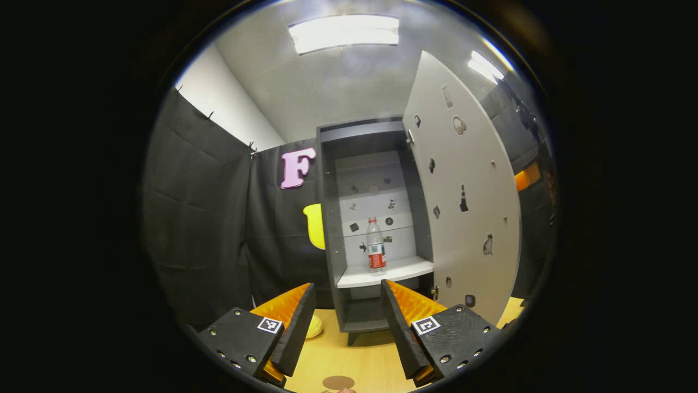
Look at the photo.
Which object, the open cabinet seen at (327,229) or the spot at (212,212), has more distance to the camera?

The spot at (212,212)

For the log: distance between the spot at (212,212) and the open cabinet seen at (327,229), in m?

Around 0.928 m

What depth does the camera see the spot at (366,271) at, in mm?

Around 649 mm

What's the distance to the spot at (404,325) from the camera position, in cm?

Around 7.6 cm

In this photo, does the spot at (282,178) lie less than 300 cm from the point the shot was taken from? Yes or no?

Yes

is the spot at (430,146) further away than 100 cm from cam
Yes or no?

No

